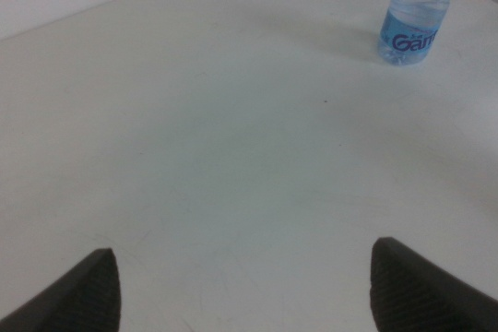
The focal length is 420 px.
In the tool frame, the bottle at pixel 413,19 is offset from the fingertips by 196 millimeters right, 57 millimeters up and 399 millimeters forward.
